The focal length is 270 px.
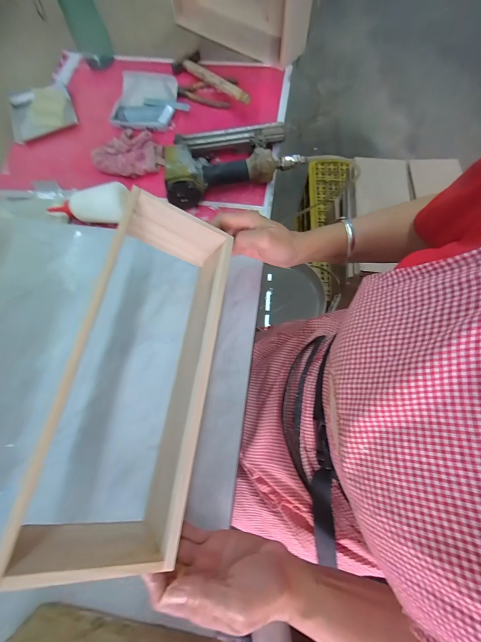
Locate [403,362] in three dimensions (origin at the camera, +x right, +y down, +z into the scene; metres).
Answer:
(0.114, 0.029, 0.186)

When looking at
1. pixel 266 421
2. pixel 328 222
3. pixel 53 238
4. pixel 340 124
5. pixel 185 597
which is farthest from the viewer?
pixel 340 124

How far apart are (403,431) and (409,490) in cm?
3.6

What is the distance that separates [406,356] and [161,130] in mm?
644

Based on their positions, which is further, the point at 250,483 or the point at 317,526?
the point at 250,483

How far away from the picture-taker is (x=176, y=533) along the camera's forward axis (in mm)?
252

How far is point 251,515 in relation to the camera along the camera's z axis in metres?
0.42

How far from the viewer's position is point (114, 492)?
324 mm

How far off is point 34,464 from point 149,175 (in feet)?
1.69

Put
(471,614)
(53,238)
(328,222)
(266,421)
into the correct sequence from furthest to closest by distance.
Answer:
(328,222) > (53,238) > (266,421) > (471,614)

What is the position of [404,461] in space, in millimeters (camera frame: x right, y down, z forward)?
(111, 95, 180)

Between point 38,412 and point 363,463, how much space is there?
0.42 m

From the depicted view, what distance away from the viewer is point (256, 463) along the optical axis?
0.40 metres

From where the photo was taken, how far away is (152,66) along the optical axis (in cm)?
65.2

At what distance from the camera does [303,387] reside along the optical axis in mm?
346

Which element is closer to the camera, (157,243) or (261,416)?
(157,243)

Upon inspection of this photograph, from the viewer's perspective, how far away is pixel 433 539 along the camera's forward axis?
15.9 centimetres

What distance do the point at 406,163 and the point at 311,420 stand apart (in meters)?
0.73

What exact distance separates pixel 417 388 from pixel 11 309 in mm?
547

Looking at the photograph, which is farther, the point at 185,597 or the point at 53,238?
the point at 53,238

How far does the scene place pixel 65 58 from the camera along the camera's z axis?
66.2 centimetres

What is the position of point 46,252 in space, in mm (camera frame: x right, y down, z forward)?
(-334, -119, 460)

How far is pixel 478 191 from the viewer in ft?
0.77
